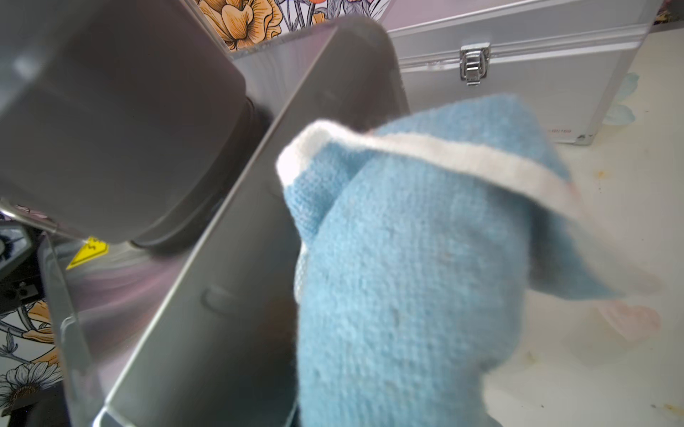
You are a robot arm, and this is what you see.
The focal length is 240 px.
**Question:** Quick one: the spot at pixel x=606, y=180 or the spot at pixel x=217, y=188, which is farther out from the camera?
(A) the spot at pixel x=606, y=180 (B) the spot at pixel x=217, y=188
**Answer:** (A) the spot at pixel x=606, y=180

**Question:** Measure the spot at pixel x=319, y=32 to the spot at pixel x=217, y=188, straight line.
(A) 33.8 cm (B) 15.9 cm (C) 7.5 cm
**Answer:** (C) 7.5 cm

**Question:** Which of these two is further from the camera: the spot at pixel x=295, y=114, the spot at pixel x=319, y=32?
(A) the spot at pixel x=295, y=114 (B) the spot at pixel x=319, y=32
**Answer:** (B) the spot at pixel x=319, y=32

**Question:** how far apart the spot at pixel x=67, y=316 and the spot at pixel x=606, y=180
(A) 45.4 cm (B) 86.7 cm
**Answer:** (A) 45.4 cm

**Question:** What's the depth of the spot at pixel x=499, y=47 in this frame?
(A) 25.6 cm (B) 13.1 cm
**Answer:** (A) 25.6 cm

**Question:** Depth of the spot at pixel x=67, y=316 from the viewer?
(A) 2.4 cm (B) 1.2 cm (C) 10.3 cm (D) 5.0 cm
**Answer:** (C) 10.3 cm

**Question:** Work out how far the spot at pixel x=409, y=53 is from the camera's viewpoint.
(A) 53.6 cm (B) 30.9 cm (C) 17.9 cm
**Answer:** (B) 30.9 cm

